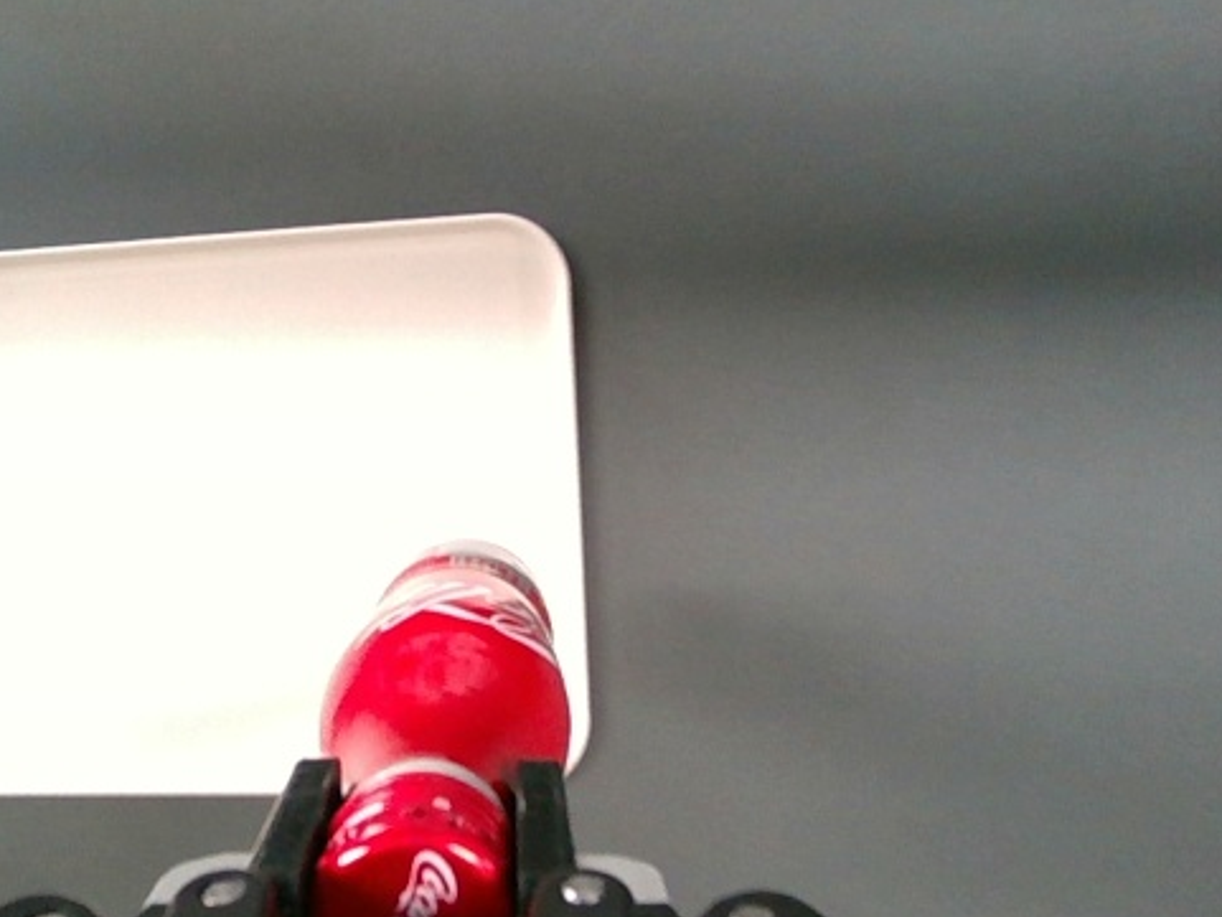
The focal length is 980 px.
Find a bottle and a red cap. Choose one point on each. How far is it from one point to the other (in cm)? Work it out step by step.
Bottle: at (445, 694), depth ≈ 15.1 cm
Red cap: at (417, 882), depth ≈ 11.2 cm
Gap in the image plane ≈ 1.3 cm
Depth gap = 15.1 - 11.2 = 3.9 cm
Total distance = √(gap in the image plane² + depth gap²) = √(1.3² + 3.9²) = 4.1 cm
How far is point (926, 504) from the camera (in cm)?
43.8
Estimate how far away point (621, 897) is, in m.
0.105
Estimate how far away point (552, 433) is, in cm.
45.3
